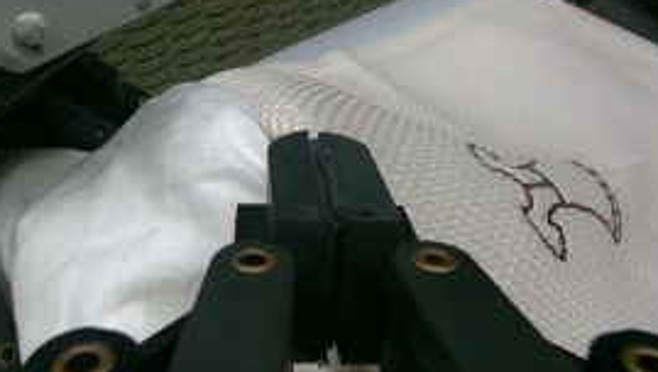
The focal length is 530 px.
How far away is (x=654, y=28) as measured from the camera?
159.2 centimetres

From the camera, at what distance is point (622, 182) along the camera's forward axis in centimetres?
31.1

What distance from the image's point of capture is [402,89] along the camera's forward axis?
0.355 meters

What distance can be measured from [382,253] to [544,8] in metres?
0.401

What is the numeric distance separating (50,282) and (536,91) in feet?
1.070

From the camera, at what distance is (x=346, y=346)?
0.084 m

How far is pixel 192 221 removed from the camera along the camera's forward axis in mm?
113

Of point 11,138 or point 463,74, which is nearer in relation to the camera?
point 11,138

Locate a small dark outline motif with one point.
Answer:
[554, 192]

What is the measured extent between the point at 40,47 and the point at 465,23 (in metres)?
0.369

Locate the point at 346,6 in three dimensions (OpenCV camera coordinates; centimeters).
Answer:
(1.2, -13.8, 40.2)

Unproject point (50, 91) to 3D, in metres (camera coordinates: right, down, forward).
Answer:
(-0.085, -0.028, 0.151)

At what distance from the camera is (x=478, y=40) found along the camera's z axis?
1.288 feet

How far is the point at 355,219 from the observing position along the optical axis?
0.080 meters

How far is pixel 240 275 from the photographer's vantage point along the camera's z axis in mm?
70

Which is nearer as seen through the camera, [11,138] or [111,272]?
[111,272]

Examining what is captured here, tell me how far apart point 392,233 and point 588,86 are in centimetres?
33.0

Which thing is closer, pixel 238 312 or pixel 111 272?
pixel 238 312
